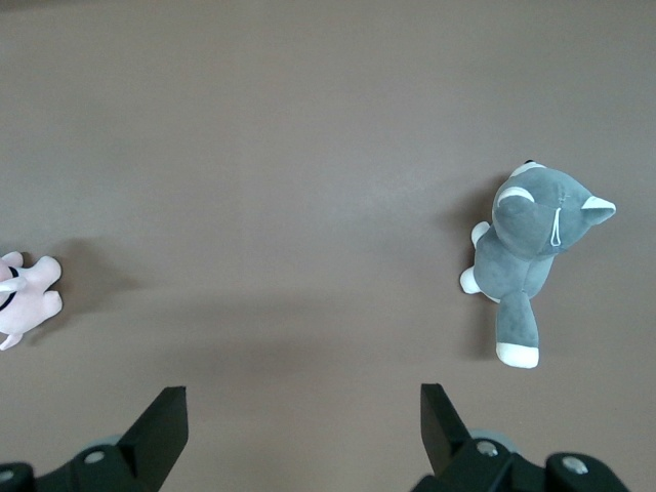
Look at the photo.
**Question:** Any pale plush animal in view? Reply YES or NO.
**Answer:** YES

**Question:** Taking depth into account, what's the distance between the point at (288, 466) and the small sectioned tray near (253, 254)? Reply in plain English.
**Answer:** I can't answer that: there isn't a small sectioned tray in the photo.

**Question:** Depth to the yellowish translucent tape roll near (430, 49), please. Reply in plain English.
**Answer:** I can't tell, because I don't see any yellowish translucent tape roll.

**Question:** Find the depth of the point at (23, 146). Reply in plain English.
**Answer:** About 61.6 centimeters from the camera.

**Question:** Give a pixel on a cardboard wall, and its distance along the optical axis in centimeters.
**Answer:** This photo doesn't show any cardboard wall.

